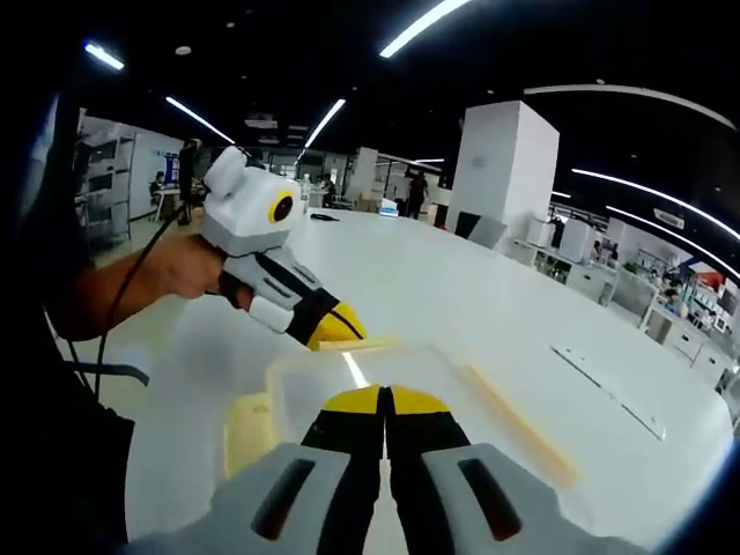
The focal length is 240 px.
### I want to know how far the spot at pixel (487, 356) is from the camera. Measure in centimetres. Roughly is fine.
Roughly 32 cm.

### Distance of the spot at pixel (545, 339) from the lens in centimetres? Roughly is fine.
Roughly 38 cm.

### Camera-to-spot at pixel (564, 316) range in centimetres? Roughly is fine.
Roughly 51 cm.

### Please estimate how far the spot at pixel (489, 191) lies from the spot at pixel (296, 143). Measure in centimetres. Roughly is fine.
Roughly 597 cm.

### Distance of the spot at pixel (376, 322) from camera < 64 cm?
Yes.

